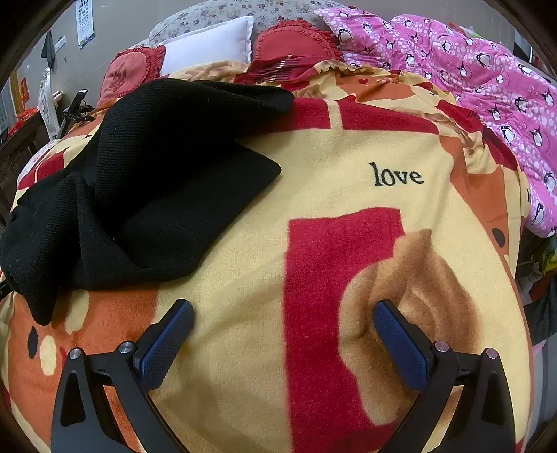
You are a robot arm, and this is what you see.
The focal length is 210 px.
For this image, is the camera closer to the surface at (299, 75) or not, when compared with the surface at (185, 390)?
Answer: No.
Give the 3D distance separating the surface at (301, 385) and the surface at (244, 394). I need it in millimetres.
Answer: Approximately 32 millimetres.
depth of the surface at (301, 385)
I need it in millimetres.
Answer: Approximately 97 millimetres.
